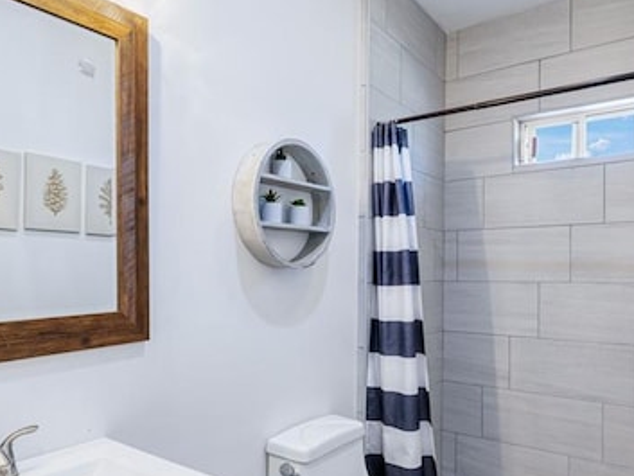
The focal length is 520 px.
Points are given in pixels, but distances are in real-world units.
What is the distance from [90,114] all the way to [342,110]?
115cm

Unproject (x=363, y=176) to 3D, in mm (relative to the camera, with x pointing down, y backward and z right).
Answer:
(-263, -2333, 210)

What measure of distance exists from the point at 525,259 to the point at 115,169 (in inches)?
83.6

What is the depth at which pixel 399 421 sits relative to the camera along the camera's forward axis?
2096 mm

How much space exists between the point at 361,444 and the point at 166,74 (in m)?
1.47

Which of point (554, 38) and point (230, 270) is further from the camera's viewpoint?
point (554, 38)

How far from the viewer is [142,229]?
1.44m

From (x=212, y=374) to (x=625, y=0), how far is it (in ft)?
8.51

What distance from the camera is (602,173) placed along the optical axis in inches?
100

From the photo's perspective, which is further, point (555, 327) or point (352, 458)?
point (555, 327)

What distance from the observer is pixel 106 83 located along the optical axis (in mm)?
1420

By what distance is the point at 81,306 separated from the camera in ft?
4.34

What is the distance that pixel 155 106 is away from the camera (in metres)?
1.53

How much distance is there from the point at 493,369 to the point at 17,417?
7.61 feet

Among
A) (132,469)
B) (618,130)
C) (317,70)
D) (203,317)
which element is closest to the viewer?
(132,469)

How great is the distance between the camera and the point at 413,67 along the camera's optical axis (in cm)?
276

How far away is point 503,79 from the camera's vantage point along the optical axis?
2.89m

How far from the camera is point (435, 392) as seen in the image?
2856 mm

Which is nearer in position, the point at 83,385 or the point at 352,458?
the point at 83,385

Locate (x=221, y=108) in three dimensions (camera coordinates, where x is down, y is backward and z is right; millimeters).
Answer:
(-414, -1730, -309)

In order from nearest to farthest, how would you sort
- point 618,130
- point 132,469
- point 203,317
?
point 132,469, point 203,317, point 618,130

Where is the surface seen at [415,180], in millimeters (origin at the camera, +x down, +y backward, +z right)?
(-286, -2700, 513)

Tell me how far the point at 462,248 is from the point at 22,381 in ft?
7.55
